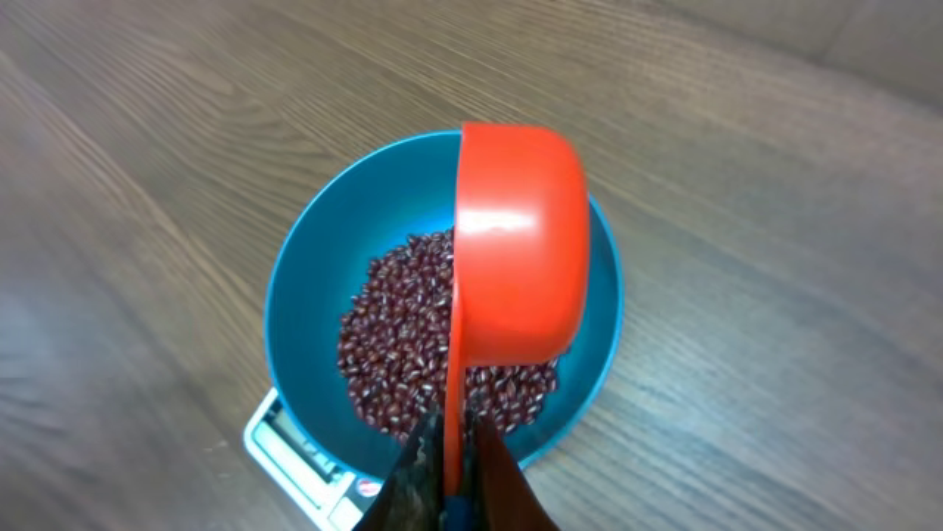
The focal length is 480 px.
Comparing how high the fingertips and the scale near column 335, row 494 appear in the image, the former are higher.
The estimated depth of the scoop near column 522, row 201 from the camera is 9.4 centimetres.
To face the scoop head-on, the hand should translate 1.1 centimetres right and 4.3 centimetres up.
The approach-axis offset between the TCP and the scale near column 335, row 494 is 12.6 centimetres.
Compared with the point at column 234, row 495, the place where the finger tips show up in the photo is higher.
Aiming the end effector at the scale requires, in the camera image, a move down.
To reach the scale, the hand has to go left.
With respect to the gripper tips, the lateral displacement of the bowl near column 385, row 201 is 4.9 centimetres left.
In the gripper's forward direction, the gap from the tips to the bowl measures 19.3 centimetres.
